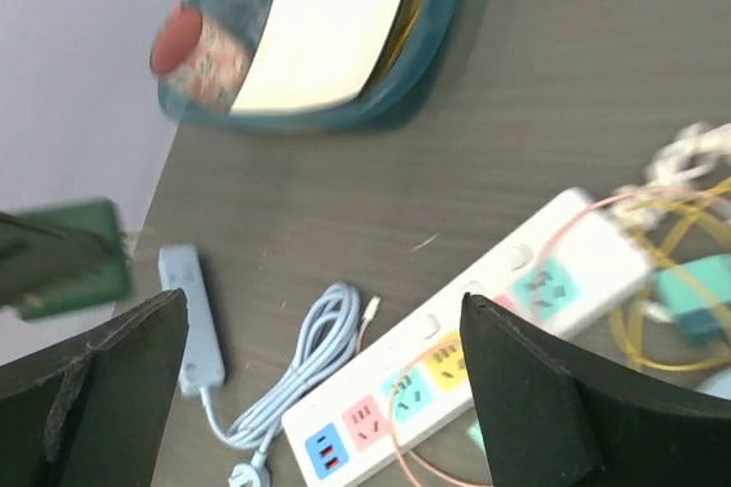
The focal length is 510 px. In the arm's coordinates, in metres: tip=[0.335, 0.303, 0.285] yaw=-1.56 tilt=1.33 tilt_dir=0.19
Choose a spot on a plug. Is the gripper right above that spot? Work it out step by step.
Plug: pixel (251, 478)
Where the gripper would land: (547, 396)
Gap right in the picture: about -0.259 m
Gap up in the picture: about -0.056 m
Picture right, in the arm's axes = (cos(yaw), sin(yaw)) = (cos(-1.56), sin(-1.56)) = (0.011, -1.000)
Picture up, in the arm's axes = (-sin(yaw), cos(yaw)) = (1.000, 0.011)
Move = gap right * picture right + gap up * picture up = -0.259 * (0.011, -1.000) + (-0.056) * (1.000, 0.011) = (-0.059, 0.258) m
New position = tip + move = (0.335, 0.303) + (-0.059, 0.258) = (0.276, 0.561) m
Distance to move = sqrt((-0.059)^2 + 0.258^2) = 0.265 m
Lined up (within 0.02 m)? 0.265 >= 0.02, so no
